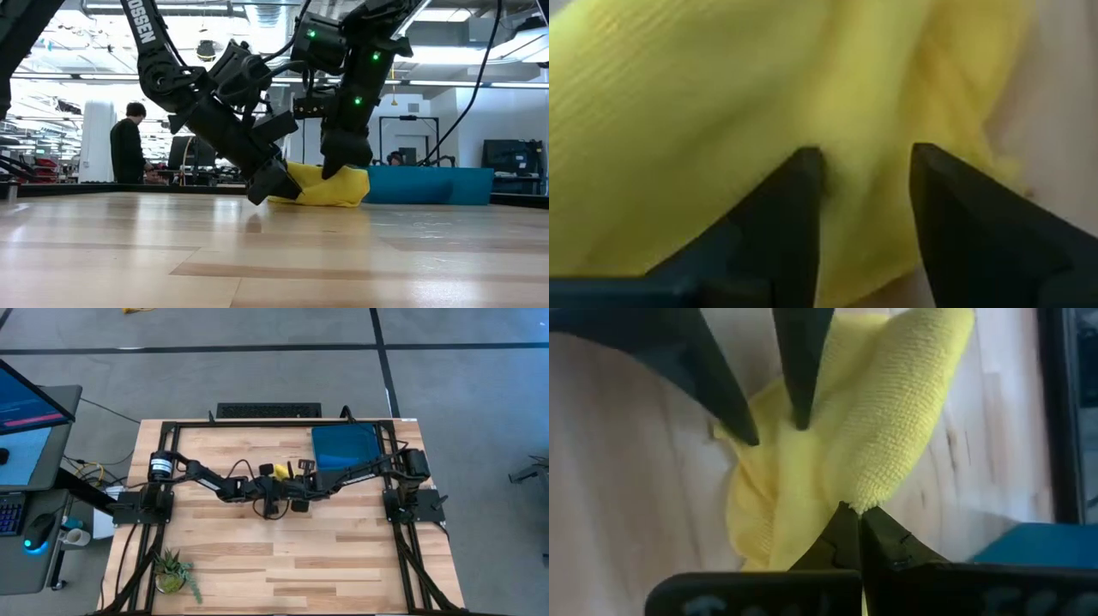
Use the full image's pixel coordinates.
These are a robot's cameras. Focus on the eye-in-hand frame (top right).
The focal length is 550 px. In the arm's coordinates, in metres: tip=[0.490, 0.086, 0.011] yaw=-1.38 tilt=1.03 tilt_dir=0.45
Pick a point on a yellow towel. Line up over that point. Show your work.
Yellow towel: at (861, 110)
Going straight down, the gripper lands at: (862, 169)
Error right in the image ≈ 0.003 m
Error up in the image ≈ 0.007 m
Image right, in the arm's axes = (cos(yaw), sin(yaw)) = (cos(-1.38), sin(-1.38)) = (0.190, -0.982)
Image up, in the arm's axes = (-sin(yaw), cos(yaw)) = (0.982, 0.190)
Move = error right · image right + error up · image up = 0.003 · (0.190, -0.982) + 0.007 · (0.982, 0.190) = (0.007, -0.002) m
New position = tip + move = (0.490, 0.086) + (0.007, -0.002) = (0.497, 0.084) m
Distance to move = √(0.007² + (-0.002)²) = 0.007 m
Already lined up (within 0.02 m)? 0.007 < 0.02, so yes
